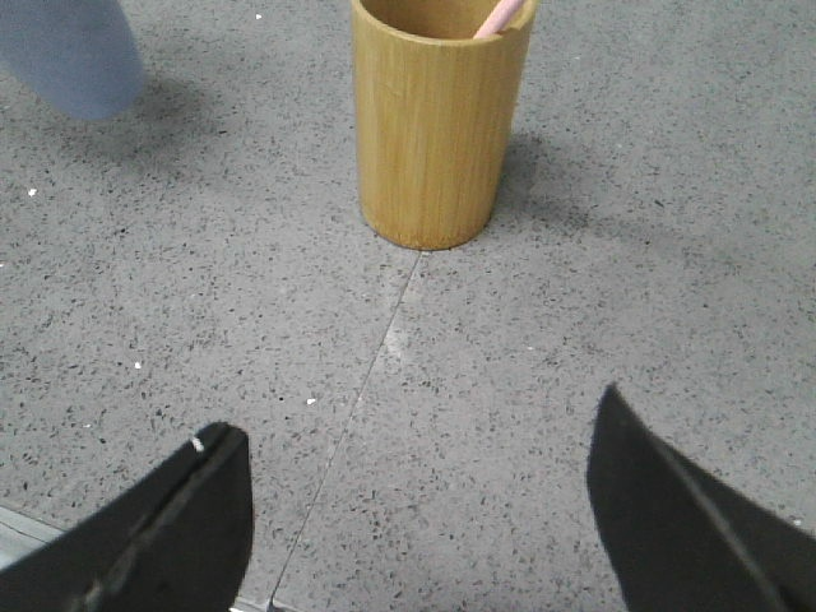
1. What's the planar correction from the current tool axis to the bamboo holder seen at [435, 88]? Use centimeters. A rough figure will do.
Shift 1 centimeter right and 6 centimeters up.
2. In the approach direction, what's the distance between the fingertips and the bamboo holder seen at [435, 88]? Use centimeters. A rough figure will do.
18 centimeters or so.
